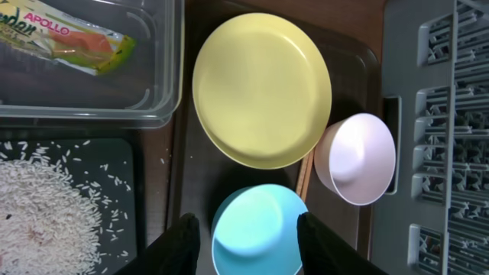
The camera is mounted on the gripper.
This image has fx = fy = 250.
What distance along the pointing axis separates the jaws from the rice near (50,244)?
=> That'd be 8.9 cm.
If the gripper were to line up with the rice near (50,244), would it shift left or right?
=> Confirmed: left.
